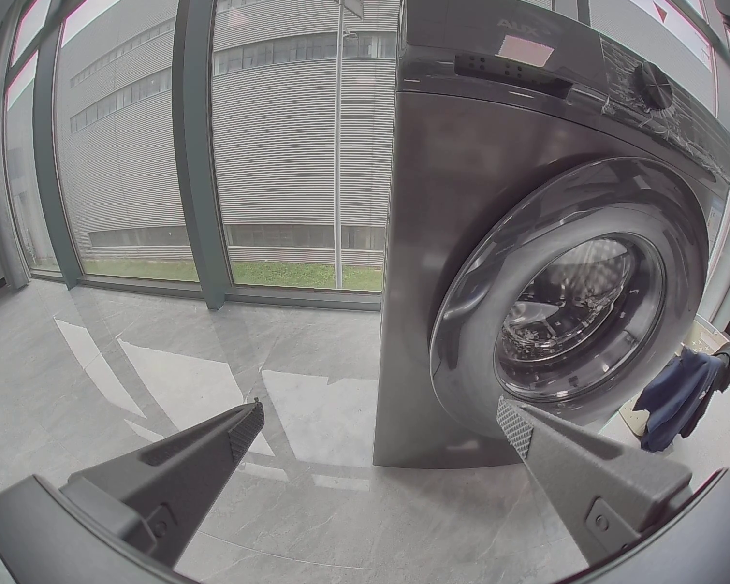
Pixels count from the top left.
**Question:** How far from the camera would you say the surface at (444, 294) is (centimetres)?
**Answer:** 28.5 cm

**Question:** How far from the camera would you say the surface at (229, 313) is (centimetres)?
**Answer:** 110.4 cm

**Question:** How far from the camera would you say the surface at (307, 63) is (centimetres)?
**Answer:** 70.7 cm

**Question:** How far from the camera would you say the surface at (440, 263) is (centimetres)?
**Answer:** 26.8 cm

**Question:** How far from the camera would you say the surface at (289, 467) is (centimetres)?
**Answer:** 54.2 cm

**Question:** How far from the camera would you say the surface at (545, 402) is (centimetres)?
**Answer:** 37.0 cm

